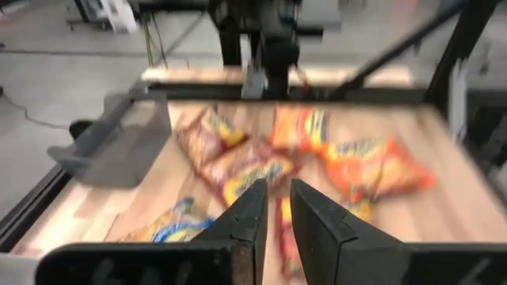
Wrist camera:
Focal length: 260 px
If this image were a map with north pointing up, which of the red-and-yellow Maruchan packet at (x=299, y=122) or the blue Maruchan noodle packet at (x=182, y=222) would lie further north? the red-and-yellow Maruchan packet
Once the picture is rotated 180 degrees, which would have the smaller top-origin y pixel value, the red-and-yellow Maruchan packet at (x=299, y=122) or the blue Maruchan noodle packet at (x=182, y=222)? the blue Maruchan noodle packet
Does the red-and-yellow Maruchan packet at (x=299, y=122) sit sideways between the blue Maruchan noodle packet at (x=182, y=222) and the image's right edge? yes
Measuring horizontal pixel position from the image's left edge, is the blue Maruchan noodle packet at (x=182, y=222) farther from that edge than the red-and-yellow Maruchan packet at (x=299, y=122)? no
